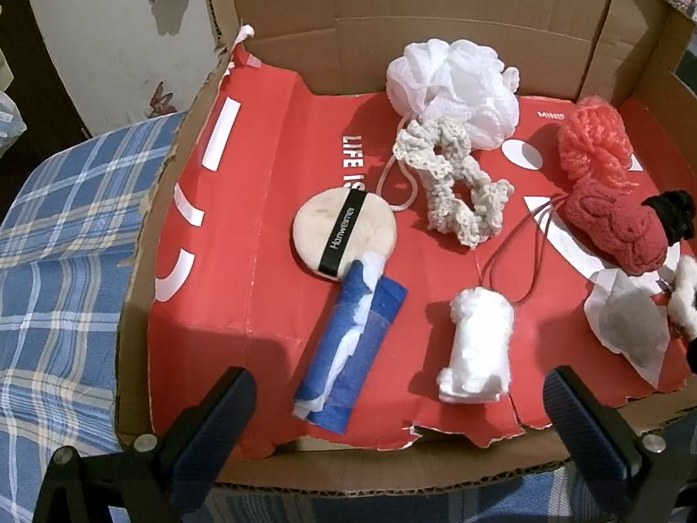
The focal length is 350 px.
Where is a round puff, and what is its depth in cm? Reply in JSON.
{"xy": [344, 231], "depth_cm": 17.3}
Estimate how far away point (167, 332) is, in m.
0.114
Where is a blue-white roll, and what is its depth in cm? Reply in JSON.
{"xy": [350, 341], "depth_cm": 13.8}
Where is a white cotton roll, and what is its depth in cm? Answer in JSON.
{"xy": [479, 349], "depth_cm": 13.5}
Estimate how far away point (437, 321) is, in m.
0.164
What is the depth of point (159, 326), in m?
0.108
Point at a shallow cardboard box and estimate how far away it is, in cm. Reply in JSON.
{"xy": [453, 27], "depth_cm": 20.9}
